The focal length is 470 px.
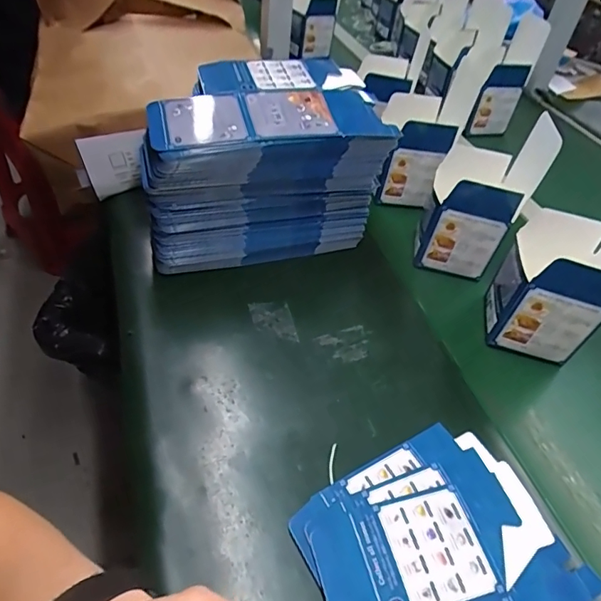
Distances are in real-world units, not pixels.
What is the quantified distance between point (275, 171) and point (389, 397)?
245 mm

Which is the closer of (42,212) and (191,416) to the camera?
(191,416)

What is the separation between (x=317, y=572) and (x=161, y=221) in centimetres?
34.2

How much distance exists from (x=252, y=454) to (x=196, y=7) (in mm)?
735

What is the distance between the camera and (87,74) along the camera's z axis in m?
0.61

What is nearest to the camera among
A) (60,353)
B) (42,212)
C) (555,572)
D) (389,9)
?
(555,572)

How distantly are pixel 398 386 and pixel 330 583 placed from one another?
0.18m

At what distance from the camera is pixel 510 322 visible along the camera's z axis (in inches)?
18.66

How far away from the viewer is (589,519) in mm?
386

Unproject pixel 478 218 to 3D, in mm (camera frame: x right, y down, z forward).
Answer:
(194, -89, 515)

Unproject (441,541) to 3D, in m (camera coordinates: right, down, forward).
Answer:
(0.104, 0.179, 0.353)

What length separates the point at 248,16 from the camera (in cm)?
123.6

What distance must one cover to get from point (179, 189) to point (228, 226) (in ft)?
0.24

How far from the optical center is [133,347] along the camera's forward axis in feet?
1.53

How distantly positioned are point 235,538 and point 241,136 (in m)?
0.34

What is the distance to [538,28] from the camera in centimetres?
73.4

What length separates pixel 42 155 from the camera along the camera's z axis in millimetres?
563

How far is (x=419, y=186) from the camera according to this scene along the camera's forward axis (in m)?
0.63

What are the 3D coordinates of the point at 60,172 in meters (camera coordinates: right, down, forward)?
(-0.298, -0.159, 0.582)

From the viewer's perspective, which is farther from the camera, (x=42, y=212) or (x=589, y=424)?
(x=42, y=212)

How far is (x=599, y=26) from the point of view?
73.22 inches

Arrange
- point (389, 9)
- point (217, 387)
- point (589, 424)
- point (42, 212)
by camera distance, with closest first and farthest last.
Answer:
point (217, 387)
point (589, 424)
point (389, 9)
point (42, 212)

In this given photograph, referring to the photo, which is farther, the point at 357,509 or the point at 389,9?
the point at 389,9
